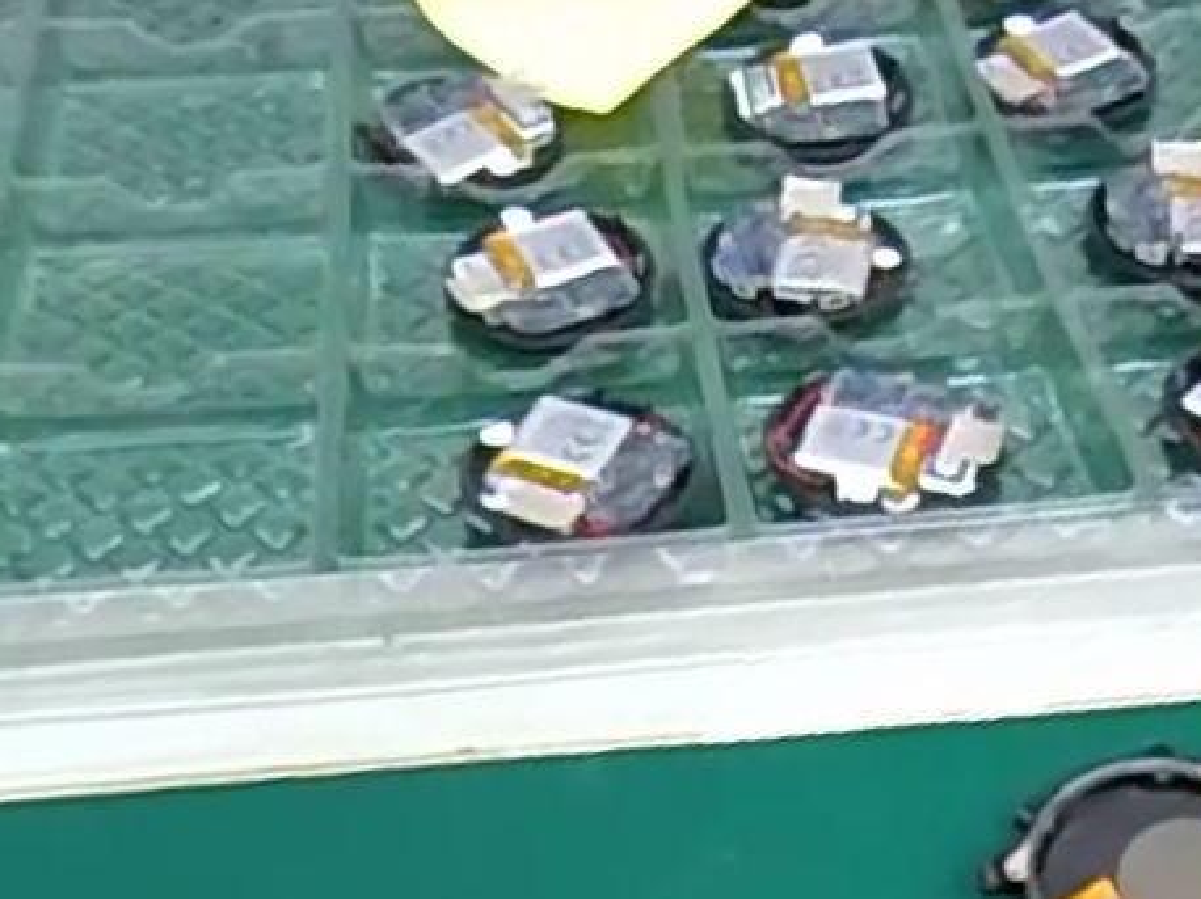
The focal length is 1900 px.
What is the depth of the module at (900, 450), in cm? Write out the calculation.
Edges: (763, 440), (1006, 440)
Physical size: about 4.5 cm
Apparent size = 1006 - 763 = 243 px
Depth = focal length * physical size / apparent size = 1900 * 4.5 / 243 = 35.2 cm
